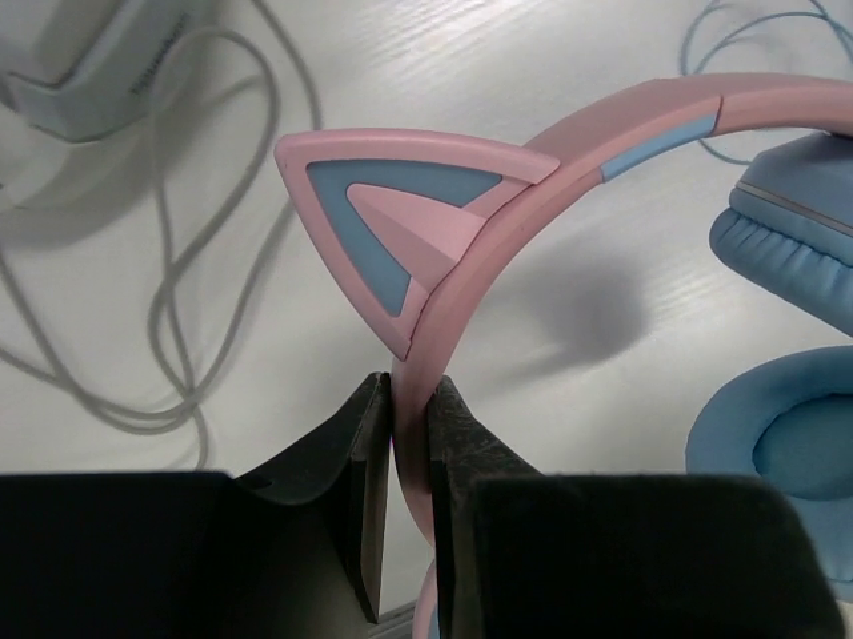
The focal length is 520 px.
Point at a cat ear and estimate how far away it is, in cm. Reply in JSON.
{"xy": [392, 203], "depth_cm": 10.1}
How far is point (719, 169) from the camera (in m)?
0.27
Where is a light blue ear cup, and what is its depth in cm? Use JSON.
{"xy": [777, 425], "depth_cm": 16.7}
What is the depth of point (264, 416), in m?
0.29
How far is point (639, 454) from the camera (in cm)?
30.4
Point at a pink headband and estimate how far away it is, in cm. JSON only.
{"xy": [455, 249], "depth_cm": 10.5}
